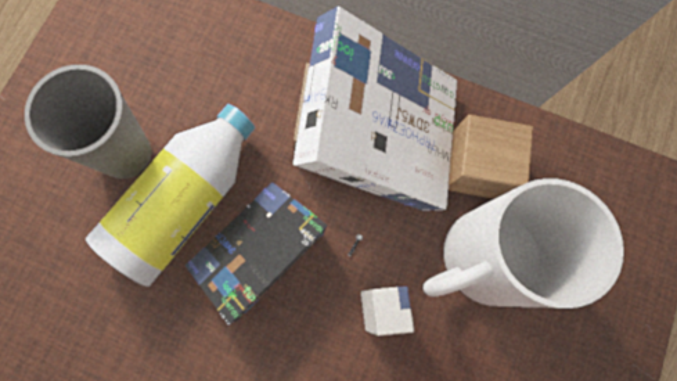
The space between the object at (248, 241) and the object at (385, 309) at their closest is 5.4 centimeters.
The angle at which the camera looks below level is 77 deg.
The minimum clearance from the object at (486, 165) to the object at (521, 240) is 0.9 centimeters.
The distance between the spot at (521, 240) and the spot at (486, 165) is 8.0 centimeters.
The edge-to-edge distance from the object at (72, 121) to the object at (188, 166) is 1.3 centimeters.
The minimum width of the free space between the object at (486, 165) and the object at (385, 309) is 9.6 centimeters.
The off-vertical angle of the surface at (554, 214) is 0 deg.
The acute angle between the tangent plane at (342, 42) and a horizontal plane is 38 deg.
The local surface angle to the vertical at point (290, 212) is 51 deg.
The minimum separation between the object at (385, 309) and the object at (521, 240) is 1.4 centimeters.
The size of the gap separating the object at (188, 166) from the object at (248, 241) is 1.7 centimeters.
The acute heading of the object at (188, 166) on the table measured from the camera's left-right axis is 53 deg.
